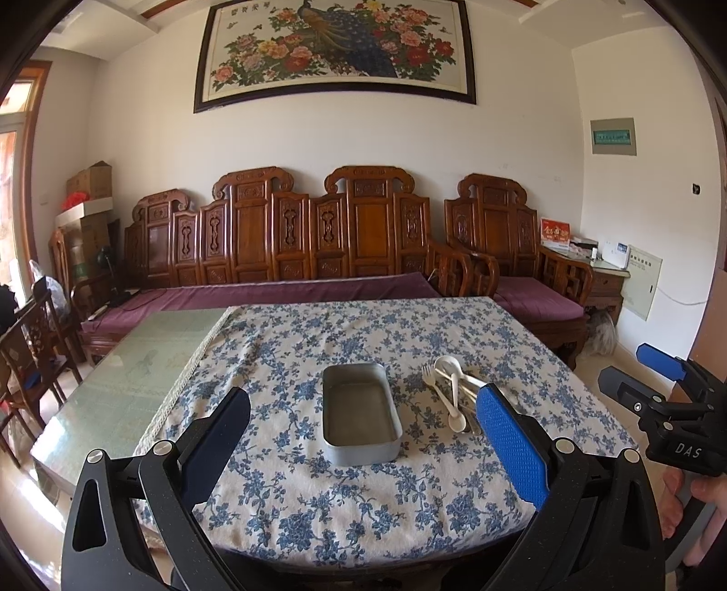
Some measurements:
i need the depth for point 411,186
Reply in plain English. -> Looking through the camera, point 411,186 is about 1.5 m away.
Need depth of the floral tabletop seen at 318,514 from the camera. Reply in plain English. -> The distance between the camera and the floral tabletop seen at 318,514 comes out to 0.3 m.
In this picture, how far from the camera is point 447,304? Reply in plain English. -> Seen from the camera, point 447,304 lies at a depth of 1.0 m.
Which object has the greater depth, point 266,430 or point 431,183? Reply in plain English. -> Depth comparison of point 266,430 and point 431,183: the farther is point 431,183.
